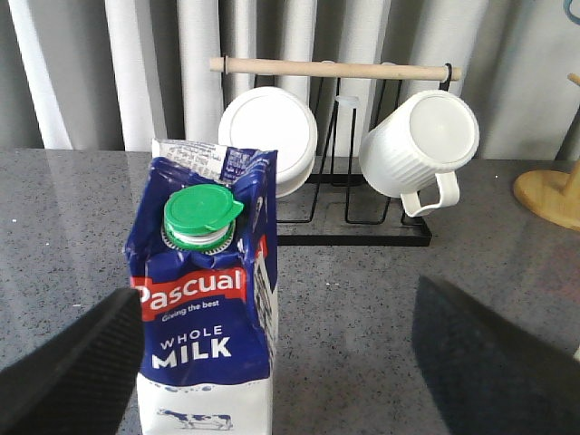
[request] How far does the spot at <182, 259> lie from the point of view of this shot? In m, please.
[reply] 0.186 meters
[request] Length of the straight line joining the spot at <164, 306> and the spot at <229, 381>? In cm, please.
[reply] 5.6 centimeters
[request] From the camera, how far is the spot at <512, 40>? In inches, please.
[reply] 23.5 inches
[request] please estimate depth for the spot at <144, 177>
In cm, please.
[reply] 56.3 centimeters
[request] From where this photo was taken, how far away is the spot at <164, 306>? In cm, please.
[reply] 18.8 centimeters
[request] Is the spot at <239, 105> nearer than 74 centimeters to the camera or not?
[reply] yes
